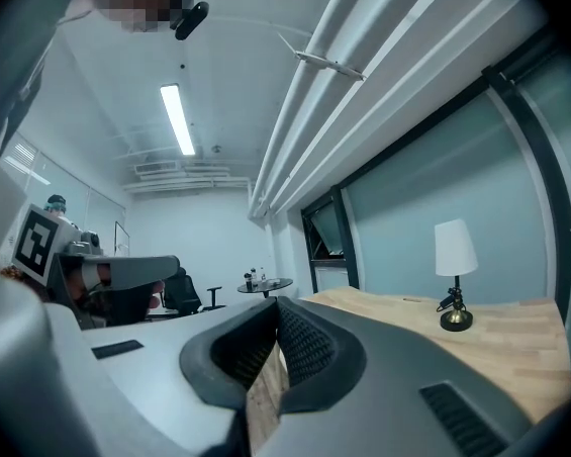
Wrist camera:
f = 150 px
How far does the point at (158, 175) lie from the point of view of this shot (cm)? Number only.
231
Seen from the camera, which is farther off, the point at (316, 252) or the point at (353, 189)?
point at (316, 252)
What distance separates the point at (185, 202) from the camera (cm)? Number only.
294
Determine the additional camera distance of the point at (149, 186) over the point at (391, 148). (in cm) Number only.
132
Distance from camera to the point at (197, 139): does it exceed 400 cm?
No.
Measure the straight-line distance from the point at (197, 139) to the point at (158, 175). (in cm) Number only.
107
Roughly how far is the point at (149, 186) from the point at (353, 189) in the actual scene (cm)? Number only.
357
